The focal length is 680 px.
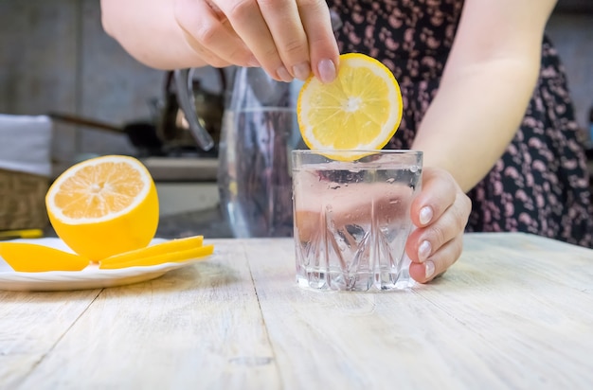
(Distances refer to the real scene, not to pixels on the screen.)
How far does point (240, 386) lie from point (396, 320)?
175mm

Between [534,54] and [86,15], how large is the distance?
2.47 metres

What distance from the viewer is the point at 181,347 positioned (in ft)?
1.34

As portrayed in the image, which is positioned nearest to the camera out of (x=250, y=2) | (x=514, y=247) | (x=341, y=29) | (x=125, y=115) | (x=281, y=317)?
(x=281, y=317)

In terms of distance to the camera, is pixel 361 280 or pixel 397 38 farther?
pixel 397 38

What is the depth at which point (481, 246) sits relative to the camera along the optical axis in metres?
0.90

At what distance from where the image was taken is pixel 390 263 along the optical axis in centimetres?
61

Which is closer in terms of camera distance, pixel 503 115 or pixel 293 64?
pixel 293 64

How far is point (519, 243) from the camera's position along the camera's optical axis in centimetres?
92

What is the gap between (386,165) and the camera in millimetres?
587

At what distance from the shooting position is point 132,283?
0.61 meters

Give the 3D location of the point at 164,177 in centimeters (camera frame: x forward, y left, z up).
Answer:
(233, 46, 6)

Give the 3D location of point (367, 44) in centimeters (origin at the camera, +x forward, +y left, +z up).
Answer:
(125, -13, 28)

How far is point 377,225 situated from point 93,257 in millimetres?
311

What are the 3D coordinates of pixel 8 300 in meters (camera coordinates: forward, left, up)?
(0.55, 0.23, -0.09)

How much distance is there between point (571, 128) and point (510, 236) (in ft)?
1.62

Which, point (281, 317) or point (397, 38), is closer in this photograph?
point (281, 317)

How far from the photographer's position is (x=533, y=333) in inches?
17.8

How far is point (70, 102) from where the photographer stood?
3023 mm

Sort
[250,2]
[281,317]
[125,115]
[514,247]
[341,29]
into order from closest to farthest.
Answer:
[281,317]
[250,2]
[514,247]
[341,29]
[125,115]

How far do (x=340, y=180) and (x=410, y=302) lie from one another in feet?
0.41

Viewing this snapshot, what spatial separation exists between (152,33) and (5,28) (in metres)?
2.30

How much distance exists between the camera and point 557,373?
37cm
